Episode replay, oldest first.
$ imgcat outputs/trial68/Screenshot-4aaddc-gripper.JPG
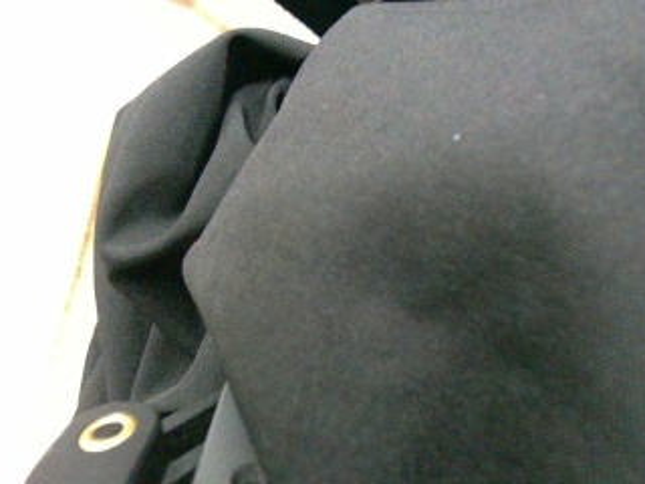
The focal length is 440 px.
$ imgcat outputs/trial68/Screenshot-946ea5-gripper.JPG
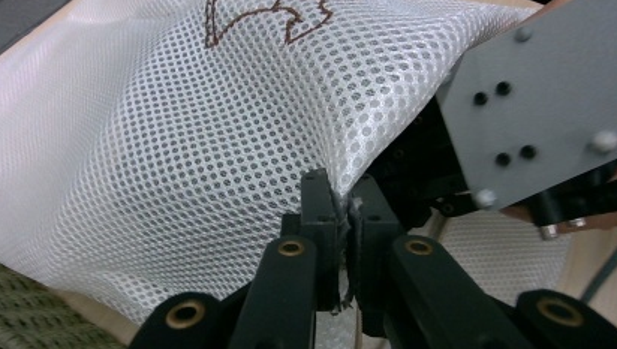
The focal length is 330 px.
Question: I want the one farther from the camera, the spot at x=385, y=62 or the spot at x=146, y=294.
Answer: spot at x=146, y=294

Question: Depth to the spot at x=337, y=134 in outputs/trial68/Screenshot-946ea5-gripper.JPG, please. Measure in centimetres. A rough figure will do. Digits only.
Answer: 10

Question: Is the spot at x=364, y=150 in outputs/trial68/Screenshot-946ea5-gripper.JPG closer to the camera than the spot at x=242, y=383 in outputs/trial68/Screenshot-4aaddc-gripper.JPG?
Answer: Nope

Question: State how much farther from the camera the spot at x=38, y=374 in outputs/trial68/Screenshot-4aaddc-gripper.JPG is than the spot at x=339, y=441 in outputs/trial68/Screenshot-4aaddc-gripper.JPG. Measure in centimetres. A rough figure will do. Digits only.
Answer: 16

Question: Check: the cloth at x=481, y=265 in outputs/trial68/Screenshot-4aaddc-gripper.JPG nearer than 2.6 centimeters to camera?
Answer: Nope

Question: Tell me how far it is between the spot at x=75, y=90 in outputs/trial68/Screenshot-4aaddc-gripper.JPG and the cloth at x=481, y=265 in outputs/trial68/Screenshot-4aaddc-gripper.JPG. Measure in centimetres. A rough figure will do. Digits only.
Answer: 39

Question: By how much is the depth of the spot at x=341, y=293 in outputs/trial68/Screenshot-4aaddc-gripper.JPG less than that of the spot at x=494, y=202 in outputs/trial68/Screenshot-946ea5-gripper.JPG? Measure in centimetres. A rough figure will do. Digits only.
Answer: 6

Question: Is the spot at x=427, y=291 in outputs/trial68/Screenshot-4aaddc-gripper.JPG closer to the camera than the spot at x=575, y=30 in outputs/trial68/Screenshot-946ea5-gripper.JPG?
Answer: Yep

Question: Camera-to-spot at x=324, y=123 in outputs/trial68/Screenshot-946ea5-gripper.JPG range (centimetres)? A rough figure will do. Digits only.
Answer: 10

